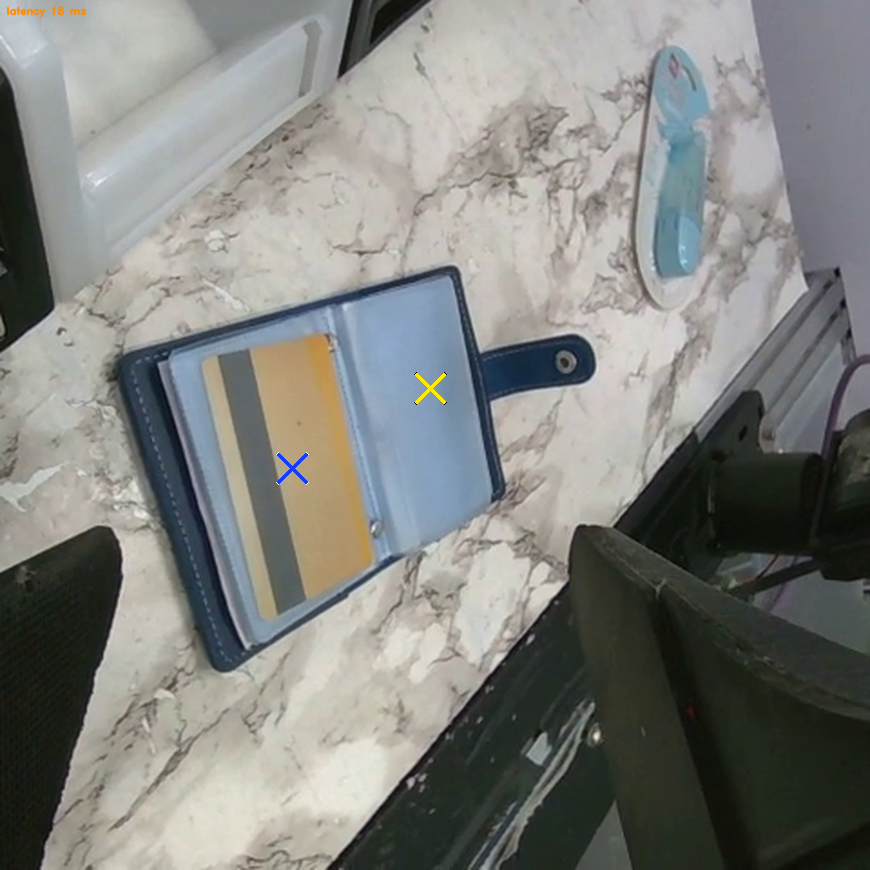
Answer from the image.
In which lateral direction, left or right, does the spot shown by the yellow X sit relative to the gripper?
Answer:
right
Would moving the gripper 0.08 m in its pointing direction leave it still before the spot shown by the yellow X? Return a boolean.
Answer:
True
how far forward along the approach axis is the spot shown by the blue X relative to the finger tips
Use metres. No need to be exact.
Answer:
0.08
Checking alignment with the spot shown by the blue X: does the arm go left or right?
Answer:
left
